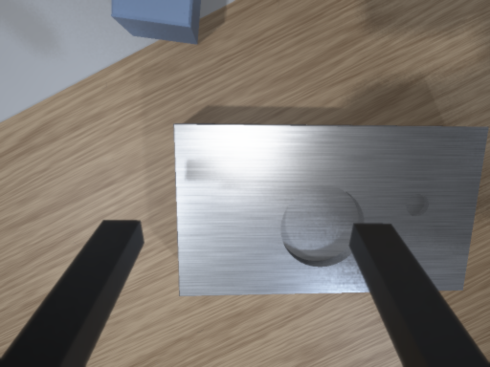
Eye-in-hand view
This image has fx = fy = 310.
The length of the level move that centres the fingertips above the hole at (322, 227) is 0.04m.
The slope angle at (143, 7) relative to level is 0°.
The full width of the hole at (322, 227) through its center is 0.04m.
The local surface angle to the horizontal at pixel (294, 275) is 0°.
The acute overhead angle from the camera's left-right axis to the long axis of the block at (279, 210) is 1°.
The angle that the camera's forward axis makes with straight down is 12°.
